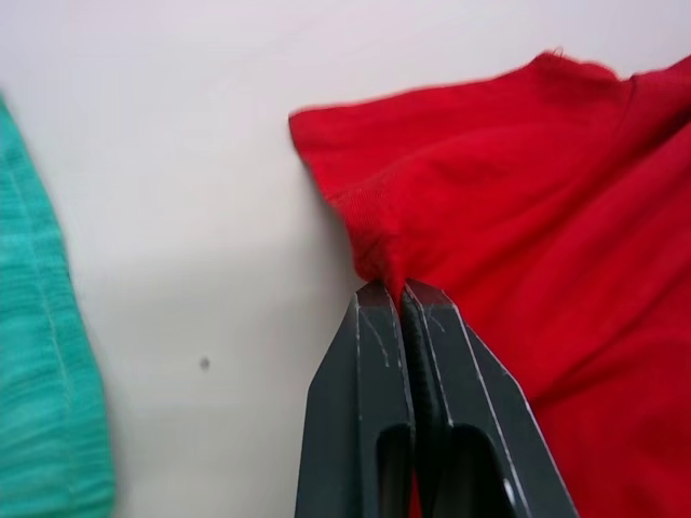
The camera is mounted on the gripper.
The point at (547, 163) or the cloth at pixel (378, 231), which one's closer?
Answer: The cloth at pixel (378, 231)
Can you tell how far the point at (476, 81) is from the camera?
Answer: 157 millimetres
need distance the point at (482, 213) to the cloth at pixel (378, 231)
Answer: 40 millimetres
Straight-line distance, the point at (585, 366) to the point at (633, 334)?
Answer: 18 millimetres
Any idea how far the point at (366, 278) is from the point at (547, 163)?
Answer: 79 millimetres
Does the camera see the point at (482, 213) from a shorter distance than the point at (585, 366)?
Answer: No
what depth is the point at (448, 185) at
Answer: 122 millimetres
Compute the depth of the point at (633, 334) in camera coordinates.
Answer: 105 millimetres
